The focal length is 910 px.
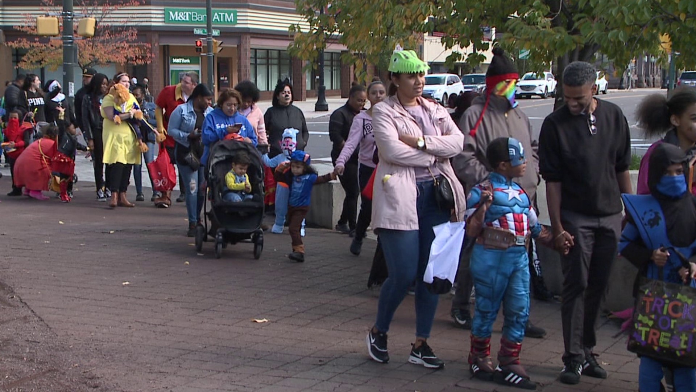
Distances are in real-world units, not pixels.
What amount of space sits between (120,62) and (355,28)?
33278mm

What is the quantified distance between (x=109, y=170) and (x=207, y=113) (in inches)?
149

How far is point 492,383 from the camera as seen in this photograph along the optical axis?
5.52 metres

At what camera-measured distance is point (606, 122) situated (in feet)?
18.0

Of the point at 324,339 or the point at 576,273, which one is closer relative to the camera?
the point at 576,273

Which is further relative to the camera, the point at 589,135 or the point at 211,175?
the point at 211,175

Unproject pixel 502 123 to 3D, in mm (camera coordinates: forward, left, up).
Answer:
(6246, -1067, 496)

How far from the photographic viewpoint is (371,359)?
597 centimetres

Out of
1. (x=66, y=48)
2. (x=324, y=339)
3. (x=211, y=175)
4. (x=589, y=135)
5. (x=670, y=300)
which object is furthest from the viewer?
(x=66, y=48)

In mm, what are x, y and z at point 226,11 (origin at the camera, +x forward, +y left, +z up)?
(45625, 6118, 9273)

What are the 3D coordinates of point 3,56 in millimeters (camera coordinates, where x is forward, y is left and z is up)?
(45031, 17090, 6903)

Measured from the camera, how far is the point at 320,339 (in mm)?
6488

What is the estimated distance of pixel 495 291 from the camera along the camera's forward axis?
214 inches

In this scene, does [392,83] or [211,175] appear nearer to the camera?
[392,83]

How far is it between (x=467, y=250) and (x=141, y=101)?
10.9m

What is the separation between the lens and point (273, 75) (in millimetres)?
52031

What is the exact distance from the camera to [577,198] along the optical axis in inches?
215

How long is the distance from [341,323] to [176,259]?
284cm

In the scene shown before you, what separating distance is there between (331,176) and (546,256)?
2.30 metres

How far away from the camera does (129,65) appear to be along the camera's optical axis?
4562cm

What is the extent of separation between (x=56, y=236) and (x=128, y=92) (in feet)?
9.37

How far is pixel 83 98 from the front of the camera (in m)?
13.8

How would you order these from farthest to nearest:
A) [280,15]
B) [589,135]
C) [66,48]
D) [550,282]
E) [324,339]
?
[280,15] → [66,48] → [550,282] → [324,339] → [589,135]
